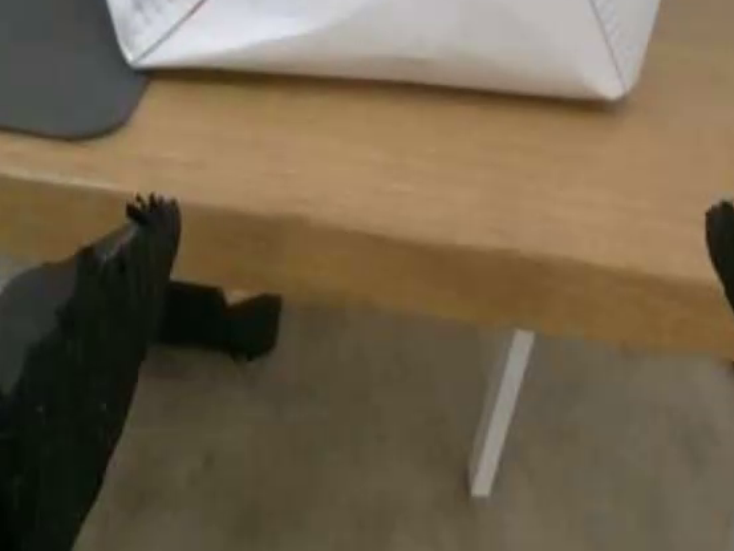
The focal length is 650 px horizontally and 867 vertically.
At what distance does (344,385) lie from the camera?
128.9 centimetres

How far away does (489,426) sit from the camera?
112.3cm

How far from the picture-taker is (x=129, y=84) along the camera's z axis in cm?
21.7

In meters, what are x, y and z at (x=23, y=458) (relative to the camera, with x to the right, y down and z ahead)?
(-0.041, 0.016, 0.081)

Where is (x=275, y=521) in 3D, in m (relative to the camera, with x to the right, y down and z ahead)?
(-0.146, 0.298, 1.081)

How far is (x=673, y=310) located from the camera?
18.2 centimetres

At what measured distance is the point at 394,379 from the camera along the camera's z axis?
4.326ft

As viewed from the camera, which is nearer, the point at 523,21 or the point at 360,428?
the point at 523,21

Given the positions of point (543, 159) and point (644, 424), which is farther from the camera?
point (644, 424)

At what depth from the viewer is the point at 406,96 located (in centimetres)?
23.7

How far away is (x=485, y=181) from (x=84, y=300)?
0.136m

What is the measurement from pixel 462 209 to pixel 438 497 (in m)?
1.017

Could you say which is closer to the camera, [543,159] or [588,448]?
[543,159]

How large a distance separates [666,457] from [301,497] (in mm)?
727

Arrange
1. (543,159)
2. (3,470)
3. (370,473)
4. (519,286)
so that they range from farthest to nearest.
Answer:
1. (370,473)
2. (543,159)
3. (519,286)
4. (3,470)

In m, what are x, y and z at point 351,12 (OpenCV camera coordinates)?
(-0.005, -0.067, 0.219)

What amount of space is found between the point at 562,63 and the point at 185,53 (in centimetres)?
13.5

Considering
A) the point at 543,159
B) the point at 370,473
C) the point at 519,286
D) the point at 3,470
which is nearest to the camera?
the point at 3,470

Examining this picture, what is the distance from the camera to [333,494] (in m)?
1.126

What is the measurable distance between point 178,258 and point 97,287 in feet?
0.286

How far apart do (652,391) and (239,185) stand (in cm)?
140.4

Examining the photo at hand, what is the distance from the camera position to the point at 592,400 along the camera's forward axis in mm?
1360

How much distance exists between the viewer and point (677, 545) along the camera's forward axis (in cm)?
116.0
